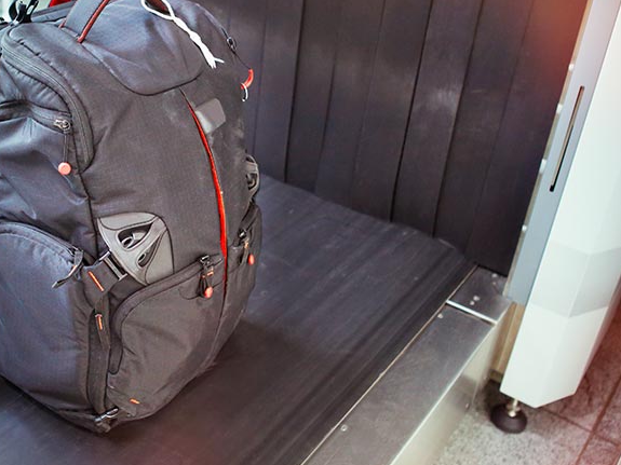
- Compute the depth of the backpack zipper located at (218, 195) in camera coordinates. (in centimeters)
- 112.7 cm
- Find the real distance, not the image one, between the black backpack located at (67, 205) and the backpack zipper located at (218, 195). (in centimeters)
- 15.0 cm
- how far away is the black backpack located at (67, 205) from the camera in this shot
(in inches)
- 42.0 in
